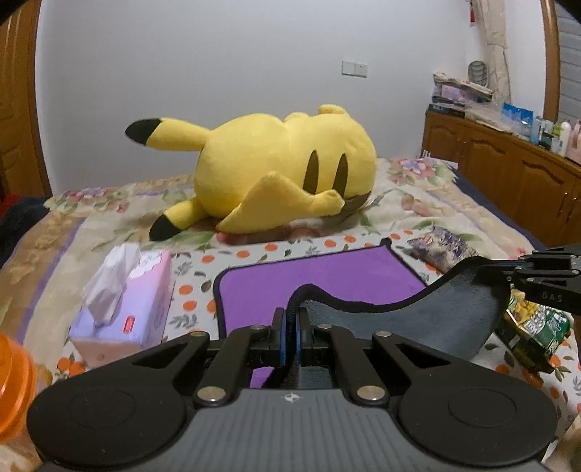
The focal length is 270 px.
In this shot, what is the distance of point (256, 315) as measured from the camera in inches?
12.09

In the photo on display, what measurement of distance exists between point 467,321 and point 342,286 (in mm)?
177

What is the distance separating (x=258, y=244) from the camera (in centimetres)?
47.6

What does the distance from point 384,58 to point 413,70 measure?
0.234 m

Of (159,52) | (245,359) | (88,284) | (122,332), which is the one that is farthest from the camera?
(159,52)

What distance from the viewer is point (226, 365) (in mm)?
73

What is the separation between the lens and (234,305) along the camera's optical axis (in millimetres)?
318

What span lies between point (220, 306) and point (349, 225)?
343mm

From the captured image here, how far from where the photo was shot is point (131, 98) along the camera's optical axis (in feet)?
3.599

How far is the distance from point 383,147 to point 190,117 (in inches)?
48.06

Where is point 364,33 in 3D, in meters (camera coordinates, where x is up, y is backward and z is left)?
(1.309, -1.181, -0.427)

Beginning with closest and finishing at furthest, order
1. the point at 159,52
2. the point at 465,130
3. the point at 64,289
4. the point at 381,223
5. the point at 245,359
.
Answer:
the point at 245,359 → the point at 64,289 → the point at 381,223 → the point at 159,52 → the point at 465,130

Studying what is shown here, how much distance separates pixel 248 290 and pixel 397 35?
1.814 meters

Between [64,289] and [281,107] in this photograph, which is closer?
[64,289]

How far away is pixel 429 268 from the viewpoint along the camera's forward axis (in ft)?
1.312

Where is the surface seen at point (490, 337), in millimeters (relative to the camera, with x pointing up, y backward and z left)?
(-111, -269, -256)

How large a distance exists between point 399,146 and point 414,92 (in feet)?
1.341

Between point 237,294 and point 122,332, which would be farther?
point 237,294

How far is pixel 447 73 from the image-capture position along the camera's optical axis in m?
1.384

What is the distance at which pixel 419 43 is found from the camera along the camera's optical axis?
1.247 metres

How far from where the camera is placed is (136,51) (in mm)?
953

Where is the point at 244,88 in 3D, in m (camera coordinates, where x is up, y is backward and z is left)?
(0.883, -1.253, 0.262)

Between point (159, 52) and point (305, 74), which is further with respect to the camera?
point (305, 74)
